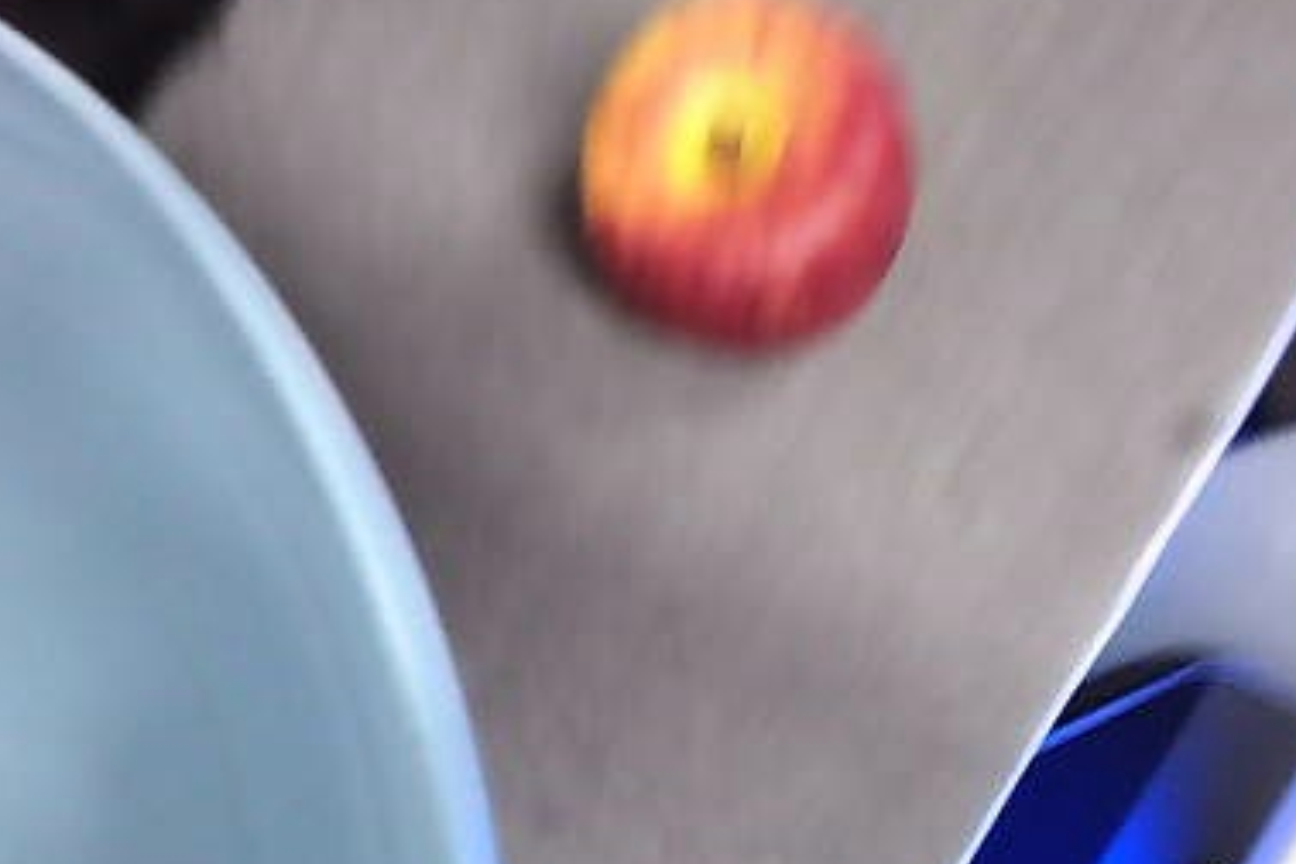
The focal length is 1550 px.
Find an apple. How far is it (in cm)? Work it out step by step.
Location: (745, 145)
Endpoints: (581, 161), (910, 161)
Size in the image = 910 − 581 = 329 px
Real size ≈ 7.2 cm
Depth = focal length × real size ÷ size in the image = 1550 × 7.2 ÷ 329 = 33.9 cm
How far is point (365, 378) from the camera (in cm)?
38.2
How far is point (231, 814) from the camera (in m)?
0.16
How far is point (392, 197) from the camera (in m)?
0.39
